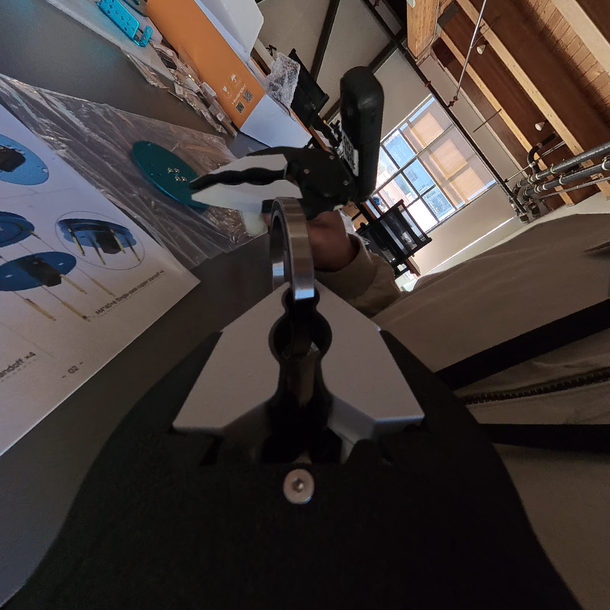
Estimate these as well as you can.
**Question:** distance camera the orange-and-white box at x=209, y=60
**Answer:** 503 millimetres

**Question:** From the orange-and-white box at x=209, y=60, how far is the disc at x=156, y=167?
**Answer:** 432 millimetres

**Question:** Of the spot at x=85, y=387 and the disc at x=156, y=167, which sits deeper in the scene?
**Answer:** The disc at x=156, y=167

